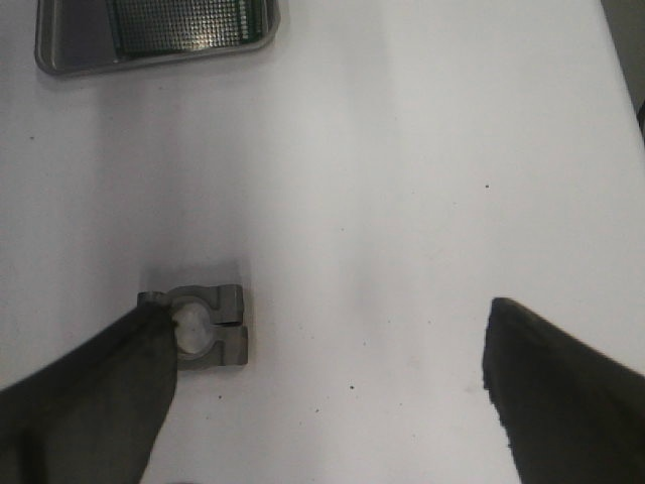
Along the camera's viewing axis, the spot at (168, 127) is 283 millimeters out.
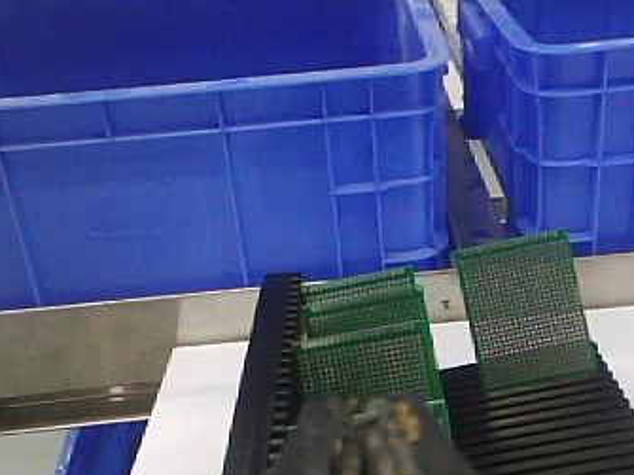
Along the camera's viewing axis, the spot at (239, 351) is 612 millimeters out.
